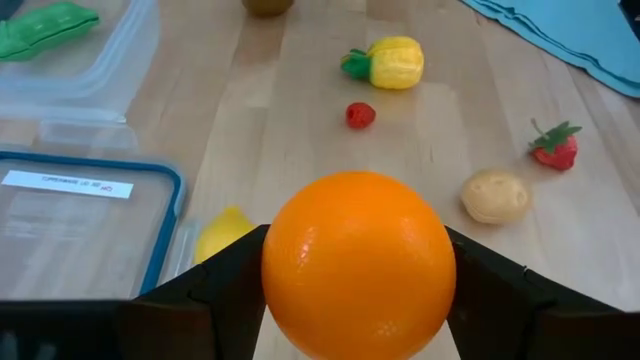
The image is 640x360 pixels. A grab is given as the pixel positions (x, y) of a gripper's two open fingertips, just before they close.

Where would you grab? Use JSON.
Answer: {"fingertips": [[447, 170], [529, 241]]}

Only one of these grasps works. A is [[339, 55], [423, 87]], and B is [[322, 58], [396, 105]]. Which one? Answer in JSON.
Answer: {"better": "A", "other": "slips"}

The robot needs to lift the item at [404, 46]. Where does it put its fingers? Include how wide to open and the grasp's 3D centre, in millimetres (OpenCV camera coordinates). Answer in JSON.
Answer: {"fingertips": [[345, 52], [424, 91]], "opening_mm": 90, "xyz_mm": [60, -110, 319]}

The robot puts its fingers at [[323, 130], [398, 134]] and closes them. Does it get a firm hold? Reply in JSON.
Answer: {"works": false, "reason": "slips"}

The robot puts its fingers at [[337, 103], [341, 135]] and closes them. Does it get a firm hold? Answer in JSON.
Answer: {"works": false, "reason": "slips"}

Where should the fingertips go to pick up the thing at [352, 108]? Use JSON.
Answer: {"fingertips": [[332, 100], [388, 137]]}

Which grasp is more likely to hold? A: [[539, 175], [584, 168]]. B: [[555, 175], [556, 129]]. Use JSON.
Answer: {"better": "B", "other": "slips"}

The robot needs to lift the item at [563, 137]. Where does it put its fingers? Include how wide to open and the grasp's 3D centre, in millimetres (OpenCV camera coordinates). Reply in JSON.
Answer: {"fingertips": [[534, 124], [565, 182]], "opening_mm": 64, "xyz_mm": [204, -28, 290]}

